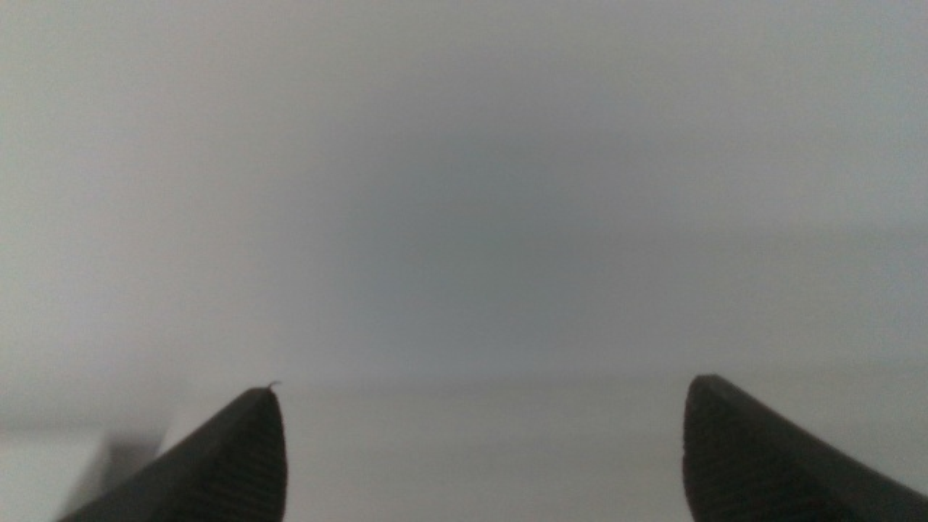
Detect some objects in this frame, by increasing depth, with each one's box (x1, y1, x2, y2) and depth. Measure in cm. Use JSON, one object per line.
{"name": "white panel", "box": [0, 431, 109, 522], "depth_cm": 54.8}
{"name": "white panel", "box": [165, 367, 928, 522], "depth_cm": 57.2}

